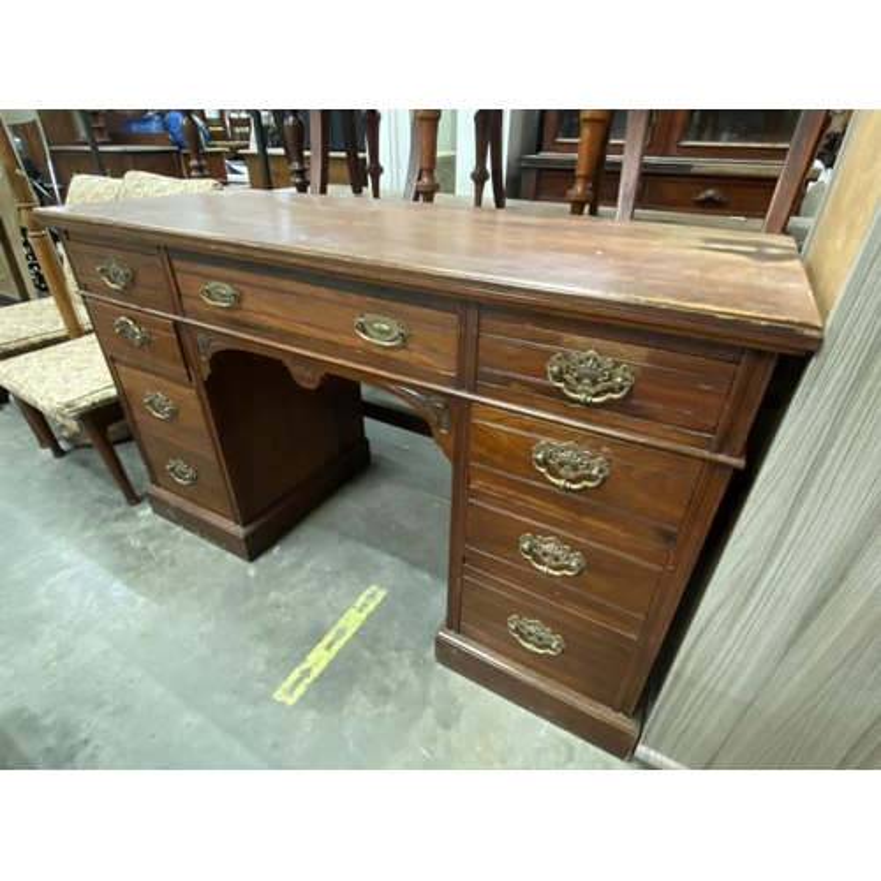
(1) longest dimension the desk plinth base at <270, 517>
(A) 2578 millimetres
(B) 583 millimetres
(C) 1570 millimetres
(D) 956 millimetres
Solution: B
(2) What's the z-distance of the wooden desk top from the camera?
(A) 1341 millimetres
(B) 2061 millimetres
(C) 3169 millimetres
(D) 872 millimetres
Solution: D
(3) Determine the length of the shallow top drawer at <325, 316>.
(A) 787 millimetres
(B) 478 millimetres
Solution: B
(4) the shallow top drawer at <325, 316> vs the desk plinth base at <270, 517>, which is further away
(A) the desk plinth base
(B) the shallow top drawer
Solution: A
